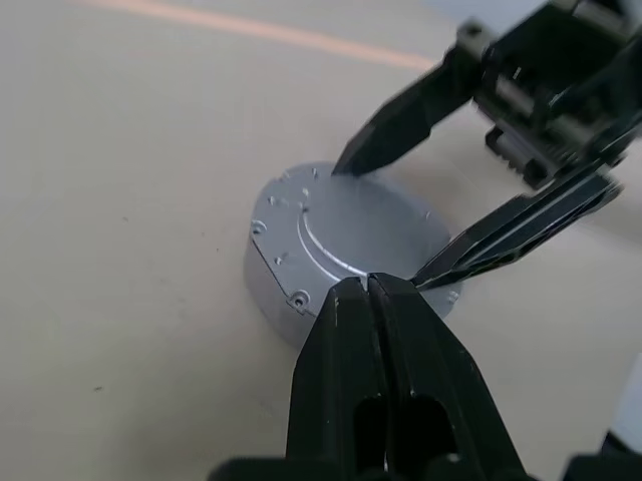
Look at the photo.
Depth to the round motor housing located at (276,286), please.
Options: 139 mm | 296 mm
Answer:
139 mm
What's the camera depth reading for the point at (396,250)?
Options: 336 mm | 160 mm
Answer:
160 mm
What's the distance to the point at (474,33) from the camera position?
Options: 98 mm | 160 mm
Answer:
160 mm
Depth reading at the point at (321,332)?
Options: 140 mm | 73 mm
Answer:
73 mm
